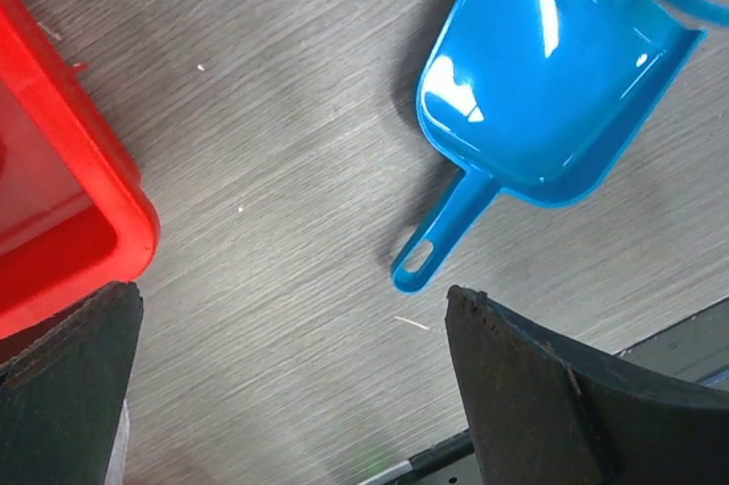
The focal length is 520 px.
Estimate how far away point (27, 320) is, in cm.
20.0
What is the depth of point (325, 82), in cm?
25.3
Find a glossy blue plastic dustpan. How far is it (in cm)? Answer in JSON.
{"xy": [557, 56], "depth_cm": 25.8}
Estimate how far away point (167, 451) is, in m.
0.333
